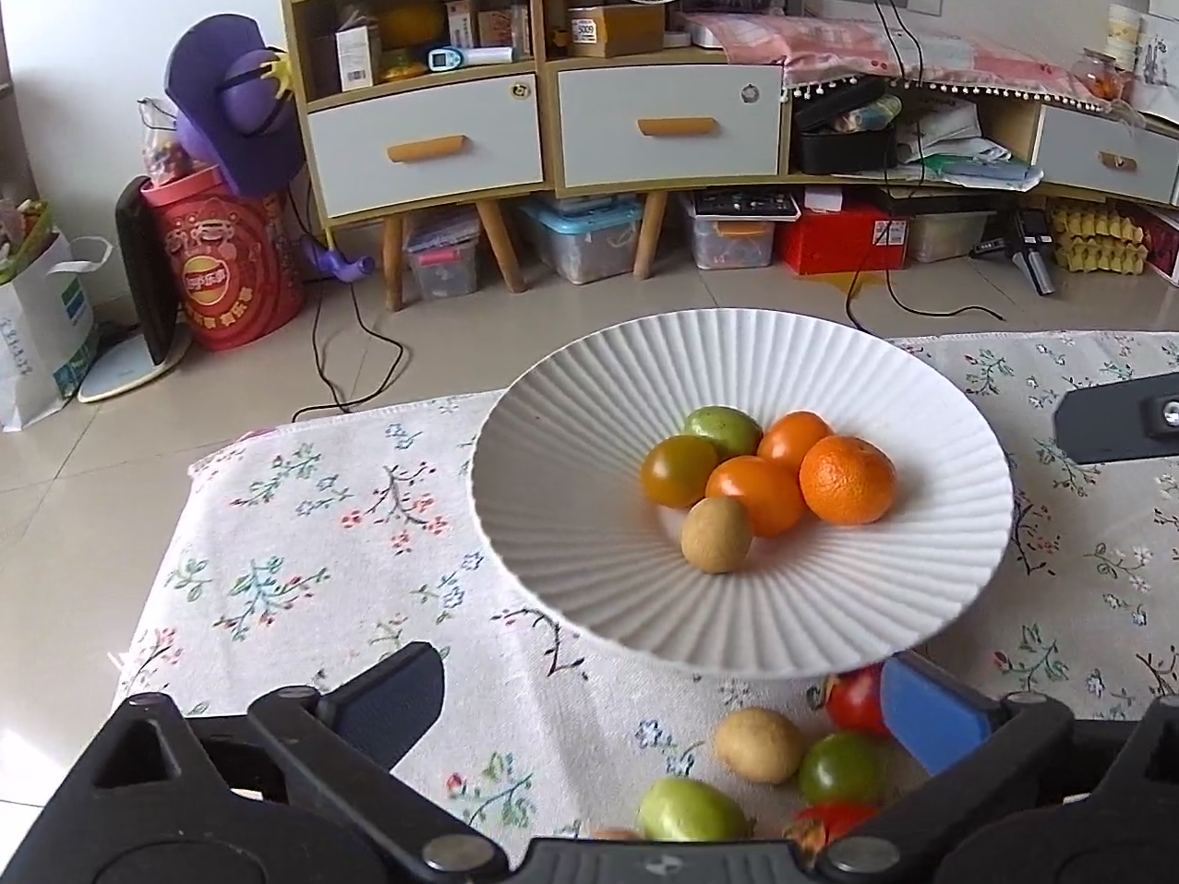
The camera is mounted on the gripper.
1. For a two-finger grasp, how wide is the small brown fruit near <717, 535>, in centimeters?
roughly 2.5 cm
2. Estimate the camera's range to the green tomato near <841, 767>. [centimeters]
About 18.2 cm.
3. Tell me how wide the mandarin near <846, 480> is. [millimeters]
36 mm, roughly.
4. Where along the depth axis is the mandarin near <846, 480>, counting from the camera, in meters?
I'd say 0.237 m.
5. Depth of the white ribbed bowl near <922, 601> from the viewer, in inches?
The camera is 8.0 in from the white ribbed bowl near <922, 601>.
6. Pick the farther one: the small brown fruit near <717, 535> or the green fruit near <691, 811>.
The small brown fruit is the more distant one.
